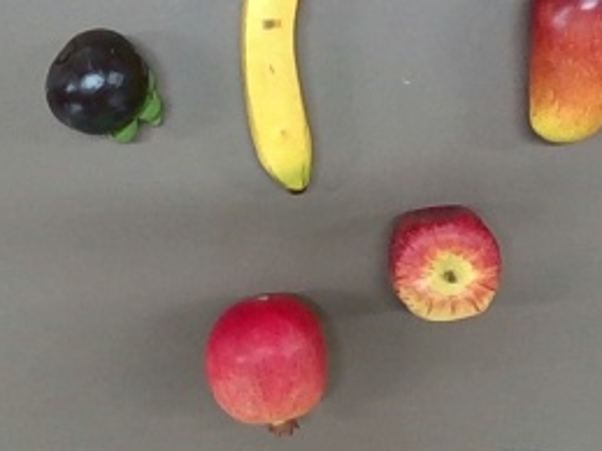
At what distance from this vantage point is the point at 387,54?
0.554 metres

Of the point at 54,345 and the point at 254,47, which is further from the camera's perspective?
the point at 54,345

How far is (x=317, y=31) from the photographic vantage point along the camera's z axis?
551 millimetres

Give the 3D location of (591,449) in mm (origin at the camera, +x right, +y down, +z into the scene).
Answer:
(195, 149, 622)

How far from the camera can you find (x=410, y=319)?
1.970 feet

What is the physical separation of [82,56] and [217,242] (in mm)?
151

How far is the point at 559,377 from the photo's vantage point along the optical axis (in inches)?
23.97

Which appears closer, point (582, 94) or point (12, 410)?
point (582, 94)

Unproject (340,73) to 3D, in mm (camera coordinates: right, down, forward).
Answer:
(25, -96, 558)

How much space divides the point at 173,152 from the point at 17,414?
213mm

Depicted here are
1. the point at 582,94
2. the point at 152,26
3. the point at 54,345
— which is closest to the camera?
the point at 582,94

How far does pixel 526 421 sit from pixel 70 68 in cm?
37.4

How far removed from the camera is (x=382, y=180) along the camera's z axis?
576 millimetres

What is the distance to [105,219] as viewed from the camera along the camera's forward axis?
587 millimetres

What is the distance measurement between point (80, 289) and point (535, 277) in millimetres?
298

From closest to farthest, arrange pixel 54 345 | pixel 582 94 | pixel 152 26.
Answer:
pixel 582 94, pixel 152 26, pixel 54 345

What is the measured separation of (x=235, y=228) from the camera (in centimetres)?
58.7

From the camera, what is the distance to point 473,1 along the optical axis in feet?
1.785

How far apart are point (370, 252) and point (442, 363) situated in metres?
0.091

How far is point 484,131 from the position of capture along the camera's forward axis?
566mm

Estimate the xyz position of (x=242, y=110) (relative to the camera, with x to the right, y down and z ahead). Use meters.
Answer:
(-0.037, -0.073, 0.566)

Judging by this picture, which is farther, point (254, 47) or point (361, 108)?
point (361, 108)

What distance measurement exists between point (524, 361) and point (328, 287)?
0.455 feet
